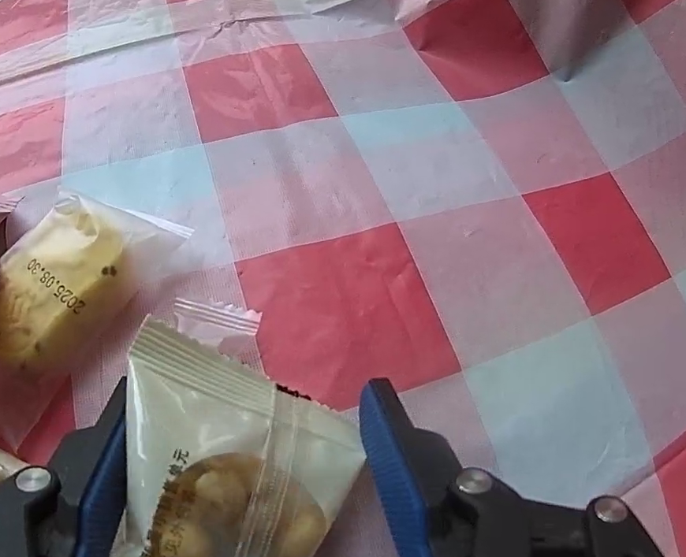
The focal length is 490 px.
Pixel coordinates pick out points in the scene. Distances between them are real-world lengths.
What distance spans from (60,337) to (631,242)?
0.211 m

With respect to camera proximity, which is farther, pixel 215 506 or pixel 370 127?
pixel 370 127

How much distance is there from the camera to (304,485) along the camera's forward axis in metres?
0.103

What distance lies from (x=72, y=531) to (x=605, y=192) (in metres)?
0.217

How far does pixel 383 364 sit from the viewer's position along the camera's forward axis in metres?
0.140

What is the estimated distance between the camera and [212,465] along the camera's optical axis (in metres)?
0.095

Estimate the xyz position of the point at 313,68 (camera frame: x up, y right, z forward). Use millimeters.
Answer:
(93, -11, 203)

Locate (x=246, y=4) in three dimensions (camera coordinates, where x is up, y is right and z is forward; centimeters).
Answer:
(14.3, -4.5, 22.1)

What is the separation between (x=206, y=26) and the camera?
21.0 centimetres

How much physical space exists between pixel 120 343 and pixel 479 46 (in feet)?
0.671

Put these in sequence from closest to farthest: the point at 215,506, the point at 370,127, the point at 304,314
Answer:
the point at 215,506, the point at 304,314, the point at 370,127

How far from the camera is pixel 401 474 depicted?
8.6cm

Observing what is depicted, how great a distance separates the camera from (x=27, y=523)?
0.057 metres

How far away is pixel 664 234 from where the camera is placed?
181 millimetres

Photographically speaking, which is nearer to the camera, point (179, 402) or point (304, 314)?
point (179, 402)

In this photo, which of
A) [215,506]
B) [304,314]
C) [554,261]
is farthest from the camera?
[554,261]

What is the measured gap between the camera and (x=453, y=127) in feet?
0.639

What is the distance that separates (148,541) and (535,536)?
7.2 centimetres

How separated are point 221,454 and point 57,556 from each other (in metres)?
0.045

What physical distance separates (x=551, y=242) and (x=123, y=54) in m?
0.206

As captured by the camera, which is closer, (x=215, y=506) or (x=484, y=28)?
(x=215, y=506)

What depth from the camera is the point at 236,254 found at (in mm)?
152

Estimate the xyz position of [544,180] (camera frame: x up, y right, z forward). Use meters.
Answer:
(0.039, 0.084, 0.186)
